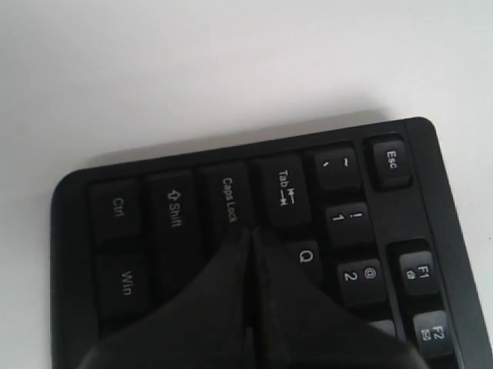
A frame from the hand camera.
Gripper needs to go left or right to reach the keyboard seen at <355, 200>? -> Right.
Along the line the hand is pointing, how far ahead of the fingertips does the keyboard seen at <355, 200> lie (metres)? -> Around 0.019 m to go.
